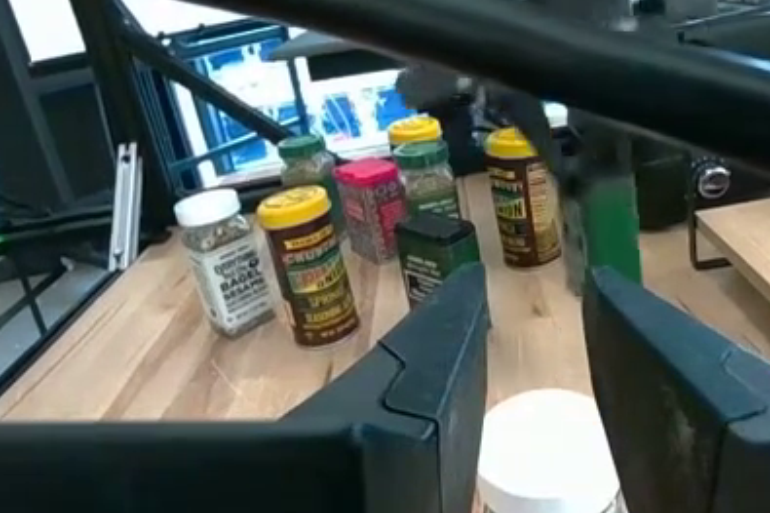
Seen from the camera, the white-lidded jar located at x=548, y=482 lies at a depth of 6.9 in.
The lateral offset of the white-lidded jar located at x=548, y=482 from the gripper fingertips is 0.3 in right.
Distance from the claw tips to the green-lidded spice jar located at x=422, y=158 is estimated at 15.9 in.
